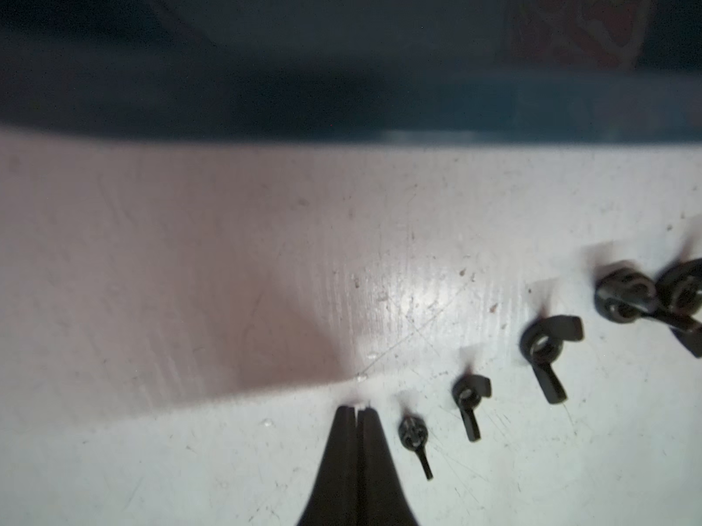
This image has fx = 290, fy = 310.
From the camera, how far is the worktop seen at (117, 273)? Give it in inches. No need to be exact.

Approx. 3 inches.

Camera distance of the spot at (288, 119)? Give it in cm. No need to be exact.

Approx. 8 centimetres.

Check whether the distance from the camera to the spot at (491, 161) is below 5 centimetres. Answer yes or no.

No.

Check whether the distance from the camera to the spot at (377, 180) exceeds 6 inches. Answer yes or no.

No.

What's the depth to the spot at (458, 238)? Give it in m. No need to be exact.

Approx. 0.10 metres.

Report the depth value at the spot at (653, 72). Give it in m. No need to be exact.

Approx. 0.09 metres.

